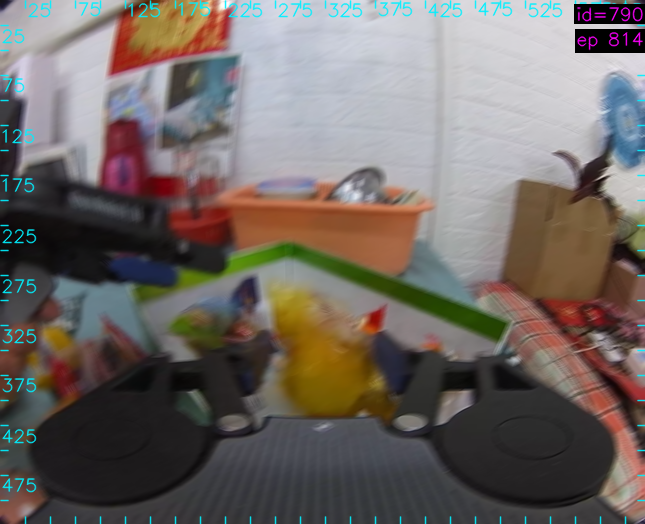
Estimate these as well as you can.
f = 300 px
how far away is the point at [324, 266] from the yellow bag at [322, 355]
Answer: About 21.9 cm.
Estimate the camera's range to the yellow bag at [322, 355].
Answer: About 12.7 cm.
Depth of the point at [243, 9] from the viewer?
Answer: About 48.7 cm.
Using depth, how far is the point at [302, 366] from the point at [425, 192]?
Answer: About 57.9 cm.
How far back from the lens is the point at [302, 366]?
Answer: About 12.8 cm.
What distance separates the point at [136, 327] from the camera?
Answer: About 29.3 cm.
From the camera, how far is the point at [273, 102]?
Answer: About 57.2 cm.
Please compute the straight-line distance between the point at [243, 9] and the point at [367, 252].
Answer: About 61.6 cm.
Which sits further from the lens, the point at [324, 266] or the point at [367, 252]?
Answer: The point at [367, 252].
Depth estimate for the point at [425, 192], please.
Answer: About 62.2 cm.
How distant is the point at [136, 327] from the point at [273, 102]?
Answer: About 51.3 cm.
